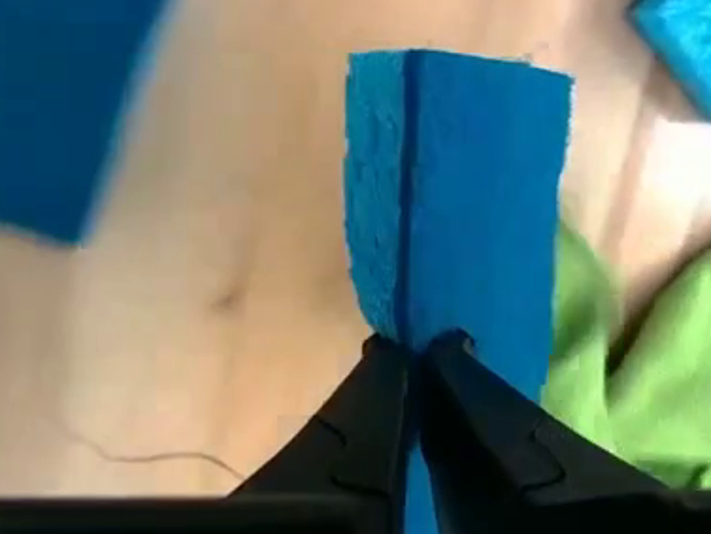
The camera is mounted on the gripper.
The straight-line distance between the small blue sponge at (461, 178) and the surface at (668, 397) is 19.1 cm.
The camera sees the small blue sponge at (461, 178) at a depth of 10.8 cm.
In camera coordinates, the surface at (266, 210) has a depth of 19.2 cm.
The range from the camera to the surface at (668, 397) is 24.8 cm.
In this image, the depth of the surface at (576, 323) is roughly 22.3 cm.
